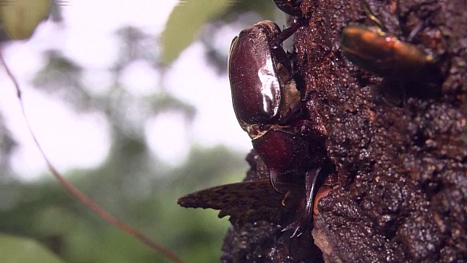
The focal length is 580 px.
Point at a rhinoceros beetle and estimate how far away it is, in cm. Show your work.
Pixel: (275, 112)
Opposite edges: (247, 29), (311, 219)
Apparent size = √((311 − 247)² + (219 − 29)²) = 200 px
Real size ≈ 4.8 cm
Distance from the camera = focal length × real size ÷ apparent size = 580 × 4.8 ÷ 200 = 13.9 cm
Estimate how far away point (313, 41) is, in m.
0.132
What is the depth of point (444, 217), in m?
0.107
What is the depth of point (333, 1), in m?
0.123
